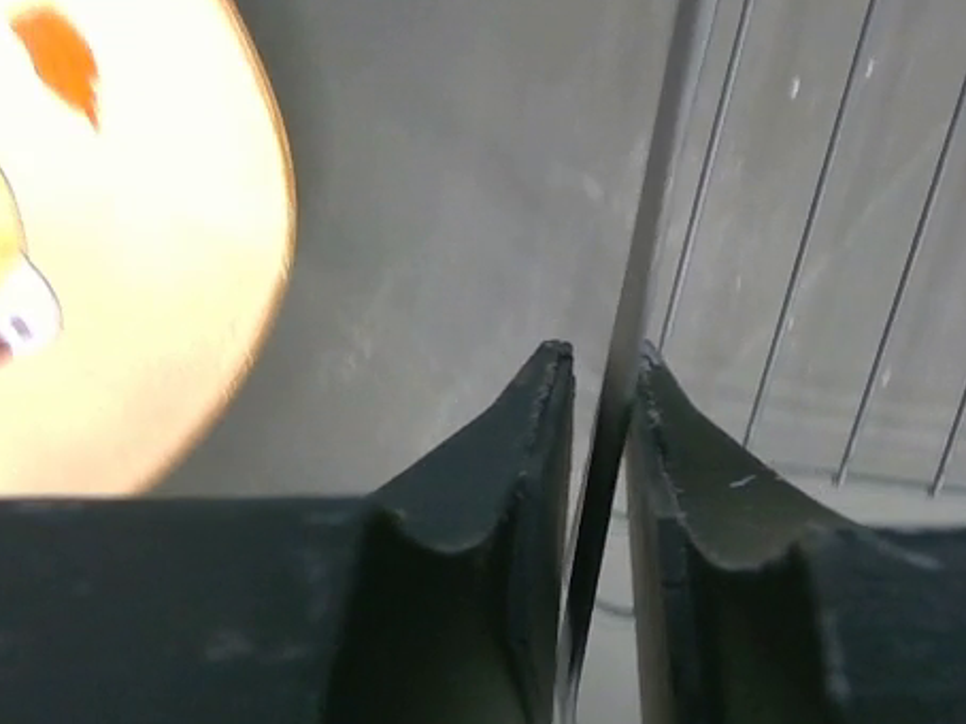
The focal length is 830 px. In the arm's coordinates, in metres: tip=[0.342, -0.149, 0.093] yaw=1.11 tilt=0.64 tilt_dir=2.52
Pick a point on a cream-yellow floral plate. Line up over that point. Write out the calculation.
Cream-yellow floral plate: pixel (98, 199)
Where the gripper would land: (562, 258)
Gap right in the picture ≈ -0.110 m
Gap up in the picture ≈ 0.023 m
Picture right, in the arm's axes = (cos(yaw), sin(yaw)) = (cos(1.11), sin(1.11)) = (0.445, 0.896)
Picture up, in the arm's axes = (-sin(yaw), cos(yaw)) = (-0.896, 0.445)
Move = gap right * picture right + gap up * picture up = -0.110 * (0.445, 0.896) + 0.023 * (-0.896, 0.445) = (-0.070, -0.088) m
New position = tip + move = (0.342, -0.149) + (-0.070, -0.088) = (0.272, -0.237) m
Length of the move = sqrt((-0.070)^2 + (-0.088)^2) = 0.112 m
Already lined up (within 0.02 m)? 0.112 >= 0.02, so no
